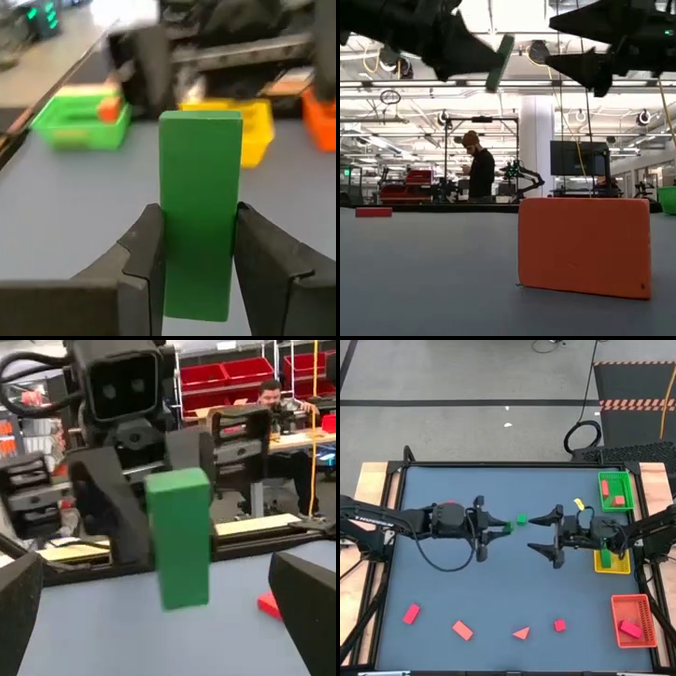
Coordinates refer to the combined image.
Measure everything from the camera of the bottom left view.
Question: distance from camera to point (223, 477)?
Answer: 0.3m

Question: How much more remote from the camera is point (334, 446) than the block located at (180, 535)?
Answer: 3.6m

Question: Which of point (242, 363) or point (242, 594) is the shorter distance from the camera?
Answer: point (242, 594)

